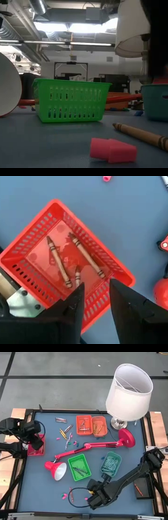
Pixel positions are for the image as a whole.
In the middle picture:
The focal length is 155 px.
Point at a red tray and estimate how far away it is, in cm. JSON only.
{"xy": [27, 263], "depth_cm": 24.7}
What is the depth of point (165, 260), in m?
0.260
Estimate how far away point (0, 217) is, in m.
0.247
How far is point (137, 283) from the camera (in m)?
0.265
